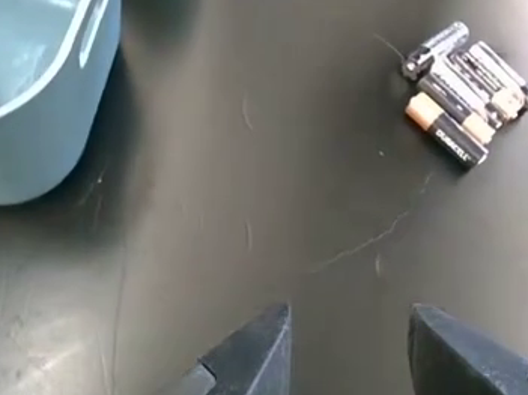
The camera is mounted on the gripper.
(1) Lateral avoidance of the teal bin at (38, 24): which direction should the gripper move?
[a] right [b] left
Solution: [a]
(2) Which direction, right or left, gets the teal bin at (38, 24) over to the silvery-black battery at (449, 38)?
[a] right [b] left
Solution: [a]
